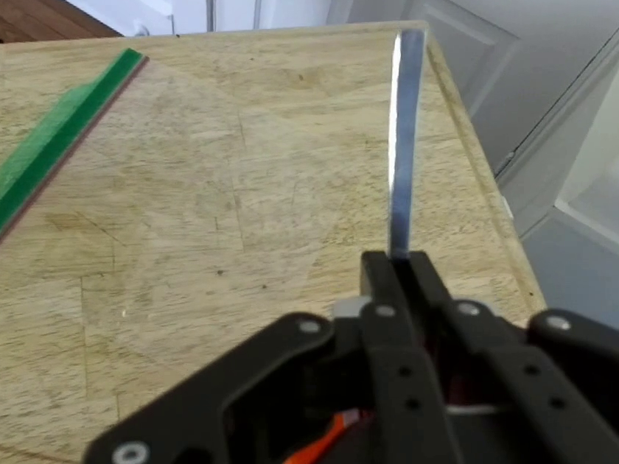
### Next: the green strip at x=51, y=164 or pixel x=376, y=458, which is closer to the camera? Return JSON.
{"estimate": "pixel x=376, y=458"}

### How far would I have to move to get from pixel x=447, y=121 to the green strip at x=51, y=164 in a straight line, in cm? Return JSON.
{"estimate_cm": 24.6}

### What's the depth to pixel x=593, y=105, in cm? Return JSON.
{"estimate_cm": 56.2}

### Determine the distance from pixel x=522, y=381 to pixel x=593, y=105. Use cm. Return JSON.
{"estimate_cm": 55.4}

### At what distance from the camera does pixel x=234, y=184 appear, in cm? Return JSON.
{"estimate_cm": 31.4}

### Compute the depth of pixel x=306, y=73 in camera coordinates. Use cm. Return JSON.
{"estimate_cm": 36.0}

